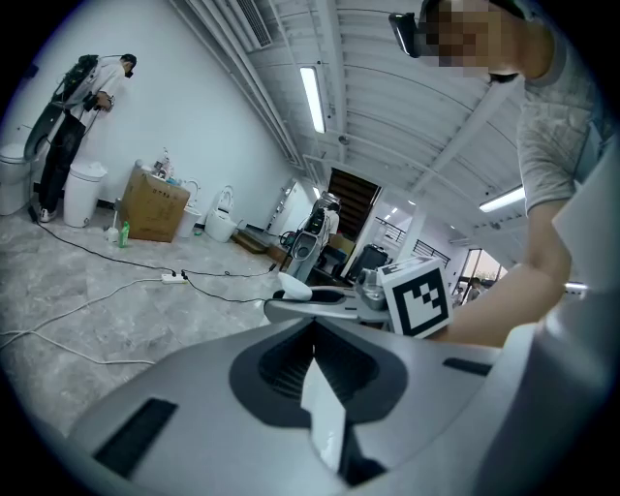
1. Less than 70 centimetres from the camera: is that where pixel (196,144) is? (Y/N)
N
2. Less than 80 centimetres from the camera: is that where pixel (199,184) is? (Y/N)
N
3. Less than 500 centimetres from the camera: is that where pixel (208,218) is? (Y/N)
Y
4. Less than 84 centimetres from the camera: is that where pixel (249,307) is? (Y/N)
N
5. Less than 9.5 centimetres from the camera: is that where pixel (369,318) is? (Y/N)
N
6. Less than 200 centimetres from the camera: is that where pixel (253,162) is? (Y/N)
N
